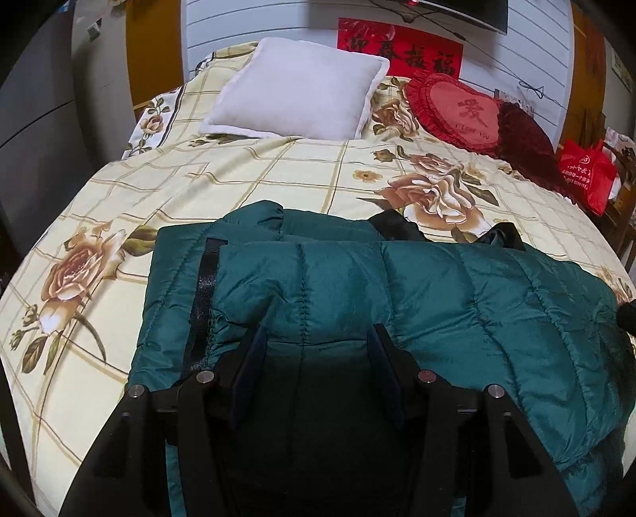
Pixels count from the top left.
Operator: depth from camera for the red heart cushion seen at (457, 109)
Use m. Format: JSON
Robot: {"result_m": 0.631}
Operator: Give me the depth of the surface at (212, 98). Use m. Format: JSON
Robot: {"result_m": 0.541}
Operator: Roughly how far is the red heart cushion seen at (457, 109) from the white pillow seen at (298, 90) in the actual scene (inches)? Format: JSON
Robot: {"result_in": 23.1}
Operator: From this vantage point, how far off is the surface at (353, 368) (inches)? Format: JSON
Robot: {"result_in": 3.9}
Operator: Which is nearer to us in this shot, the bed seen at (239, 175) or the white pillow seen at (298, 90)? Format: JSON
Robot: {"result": "bed"}
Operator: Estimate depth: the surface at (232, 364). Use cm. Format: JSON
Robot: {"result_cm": 8.1}
